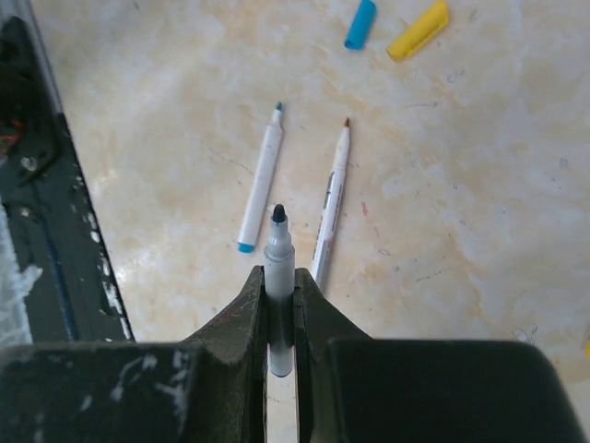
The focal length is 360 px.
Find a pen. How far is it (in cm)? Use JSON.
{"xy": [273, 136], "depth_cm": 25.9}
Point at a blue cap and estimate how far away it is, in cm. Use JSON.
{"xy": [359, 29], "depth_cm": 23.9}
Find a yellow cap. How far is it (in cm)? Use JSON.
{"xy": [433, 20], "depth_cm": 21.9}
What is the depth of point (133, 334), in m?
0.307
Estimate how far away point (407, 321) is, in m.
0.219
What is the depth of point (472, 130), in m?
0.214
